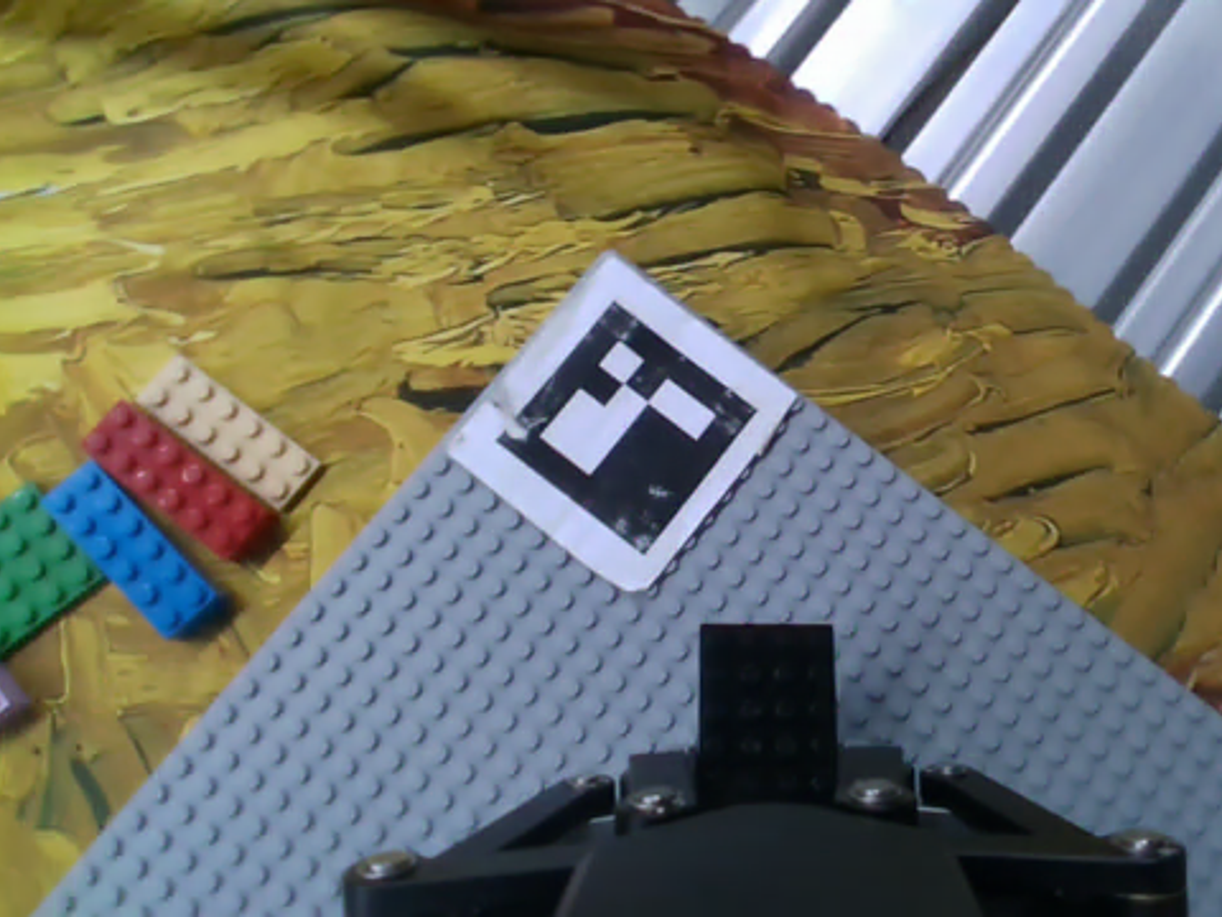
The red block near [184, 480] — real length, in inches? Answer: 2.0in.
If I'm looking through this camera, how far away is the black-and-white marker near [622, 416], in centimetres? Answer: 30.9cm.
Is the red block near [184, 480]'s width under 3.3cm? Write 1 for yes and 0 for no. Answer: 1
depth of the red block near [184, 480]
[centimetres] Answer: 28.9cm.
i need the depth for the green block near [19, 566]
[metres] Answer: 0.287m.
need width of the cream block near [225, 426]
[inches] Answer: 0.7in.
